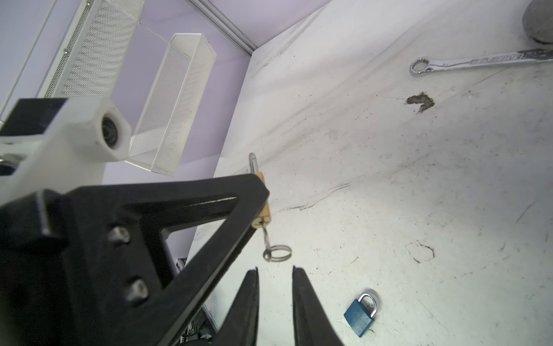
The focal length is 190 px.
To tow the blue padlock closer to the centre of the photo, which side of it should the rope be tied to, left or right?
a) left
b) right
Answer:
a
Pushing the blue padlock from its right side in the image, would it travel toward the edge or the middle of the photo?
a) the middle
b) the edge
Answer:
a
